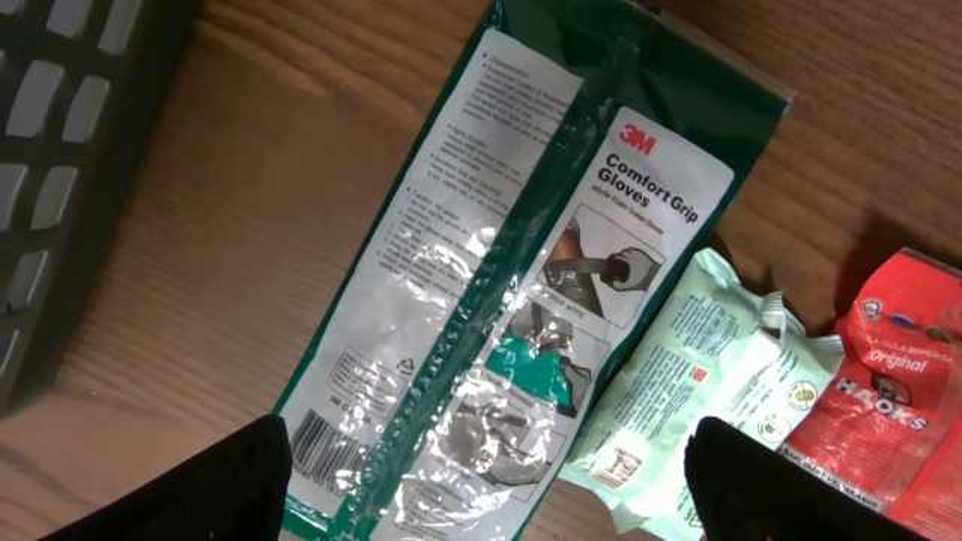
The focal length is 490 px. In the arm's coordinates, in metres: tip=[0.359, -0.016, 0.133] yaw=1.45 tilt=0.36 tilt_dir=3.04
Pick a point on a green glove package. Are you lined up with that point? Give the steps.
Green glove package: pixel (598, 126)
Going straight down, the gripper lands at: (485, 318)
Gap right in the picture ≈ 0.049 m
Gap up in the picture ≈ 0.086 m
Picture right, in the arm's axes = (cos(yaw), sin(yaw)) = (cos(1.45), sin(1.45)) = (0.121, 0.993)
Picture up, in the arm's axes = (-sin(yaw), cos(yaw)) = (-0.993, 0.121)
Move = gap right × picture right + gap up × picture up = 0.049 × (0.121, 0.993) + 0.086 × (-0.993, 0.121) = (-0.079, 0.059) m
Target = tip + move = (0.359, -0.016) + (-0.079, 0.059) = (0.280, 0.043) m
Distance to move = √((-0.079)² + 0.059²) = 0.099 m
Lined up (within 0.02 m)? 0.099 ≥ 0.02, so no
